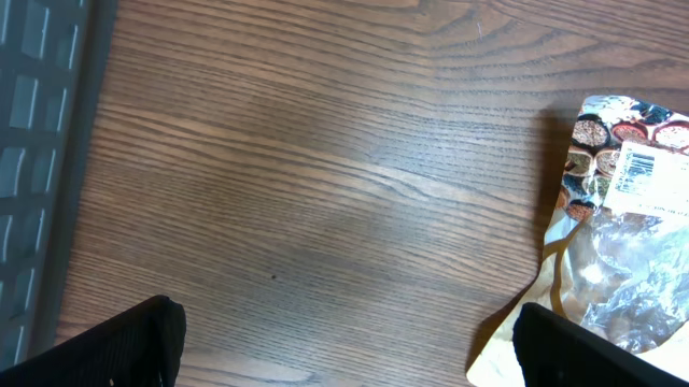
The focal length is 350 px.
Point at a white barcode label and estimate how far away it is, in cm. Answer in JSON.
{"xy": [649, 184], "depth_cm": 20.7}
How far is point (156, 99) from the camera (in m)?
0.248
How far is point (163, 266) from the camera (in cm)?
25.6
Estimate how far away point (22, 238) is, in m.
0.218
